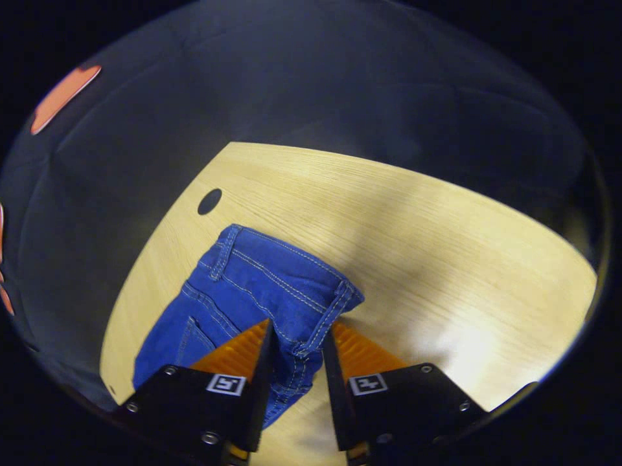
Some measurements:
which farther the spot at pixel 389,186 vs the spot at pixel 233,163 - The spot at pixel 233,163.
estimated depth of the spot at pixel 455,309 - 0.11 m.
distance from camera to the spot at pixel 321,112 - 0.40 m.
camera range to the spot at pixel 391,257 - 0.16 m.
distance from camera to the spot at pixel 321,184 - 0.24 m.
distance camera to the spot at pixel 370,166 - 0.22 m.
